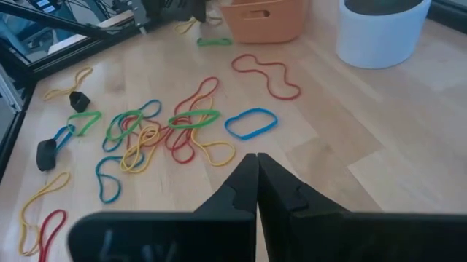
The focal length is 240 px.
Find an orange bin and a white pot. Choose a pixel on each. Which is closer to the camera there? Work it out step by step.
Orange bin: at (265, 21), depth ≈ 36.9 cm
White pot: at (378, 37), depth ≈ 28.4 cm
Compare the depths: 28.4 < 36.9
Answer: white pot
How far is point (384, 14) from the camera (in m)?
0.28
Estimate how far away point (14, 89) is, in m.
0.53
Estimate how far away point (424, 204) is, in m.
0.21
